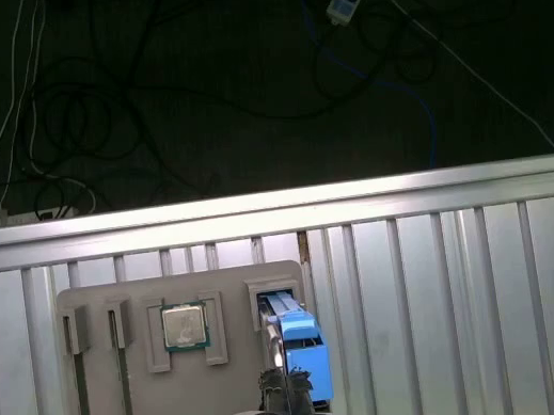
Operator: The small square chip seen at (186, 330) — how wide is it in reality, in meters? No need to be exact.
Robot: About 0.03m.
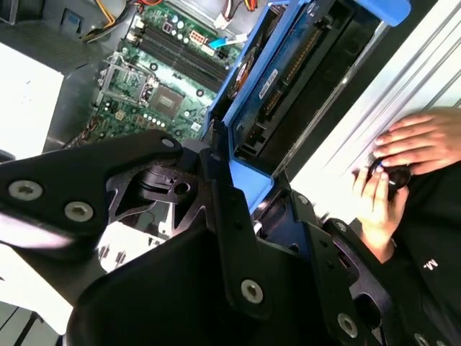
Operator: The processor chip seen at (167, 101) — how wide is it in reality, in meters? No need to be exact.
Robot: About 0.04m.
